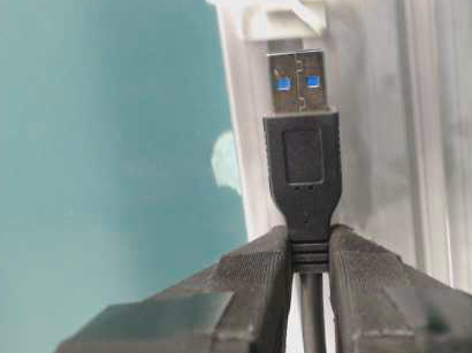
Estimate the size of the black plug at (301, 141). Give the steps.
Actual span ~ 4.6 cm
Edges: (297, 52), (309, 270)
Apparent span = sqrt((309 - 297)**2 + (270 - 52)**2) = 218 px
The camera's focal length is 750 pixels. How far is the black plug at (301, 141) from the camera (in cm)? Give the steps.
Depth = focal length * actual span / apparent span = 750 * 4.6 / 218 = 15.8 cm
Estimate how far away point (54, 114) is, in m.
0.201
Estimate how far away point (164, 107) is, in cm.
20.1
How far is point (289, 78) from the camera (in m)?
0.156
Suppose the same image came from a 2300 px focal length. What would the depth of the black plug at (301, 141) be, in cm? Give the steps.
Depth = focal length * actual span / apparent span = 2300 * 4.6 / 218 = 48.5 cm
